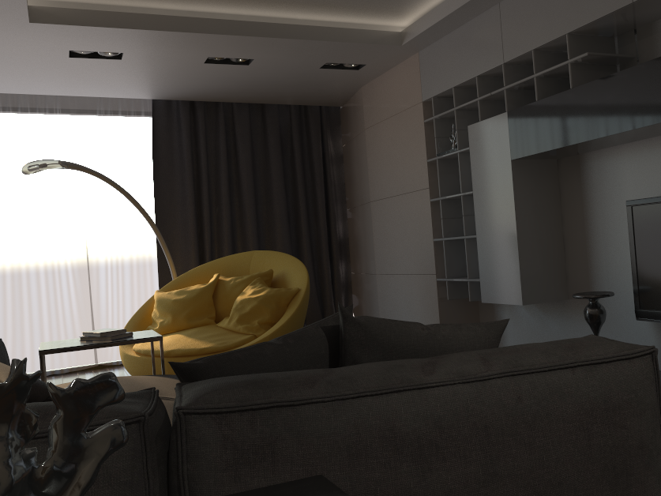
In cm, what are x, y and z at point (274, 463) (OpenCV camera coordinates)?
(-10, 40, 131)

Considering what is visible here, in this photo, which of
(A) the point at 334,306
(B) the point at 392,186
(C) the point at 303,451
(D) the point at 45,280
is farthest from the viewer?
(A) the point at 334,306

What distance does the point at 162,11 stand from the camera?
4852 mm

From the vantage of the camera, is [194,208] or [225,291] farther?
[194,208]

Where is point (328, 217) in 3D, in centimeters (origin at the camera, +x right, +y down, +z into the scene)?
(-1, -33, 757)

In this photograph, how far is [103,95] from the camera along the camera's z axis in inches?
253

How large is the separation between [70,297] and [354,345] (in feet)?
18.4

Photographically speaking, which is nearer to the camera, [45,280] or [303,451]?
[303,451]

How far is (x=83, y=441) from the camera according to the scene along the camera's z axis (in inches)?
34.3

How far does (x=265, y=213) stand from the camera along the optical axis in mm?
7348

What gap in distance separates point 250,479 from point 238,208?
603cm

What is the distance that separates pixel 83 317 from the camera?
6.80 m

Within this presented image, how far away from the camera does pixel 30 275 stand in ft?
21.8

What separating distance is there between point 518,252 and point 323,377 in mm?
3309

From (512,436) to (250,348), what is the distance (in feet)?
2.09

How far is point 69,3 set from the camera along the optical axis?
465 cm

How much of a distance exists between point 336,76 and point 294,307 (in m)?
2.36

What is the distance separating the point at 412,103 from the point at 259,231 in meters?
2.38

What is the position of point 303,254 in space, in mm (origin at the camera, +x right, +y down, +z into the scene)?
(-281, 71, 7443)

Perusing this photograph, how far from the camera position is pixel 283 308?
16.5 ft

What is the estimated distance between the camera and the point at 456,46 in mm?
5024

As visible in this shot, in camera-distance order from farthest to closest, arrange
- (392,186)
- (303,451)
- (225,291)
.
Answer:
(392,186) > (225,291) > (303,451)

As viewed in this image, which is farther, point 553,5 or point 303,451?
point 553,5
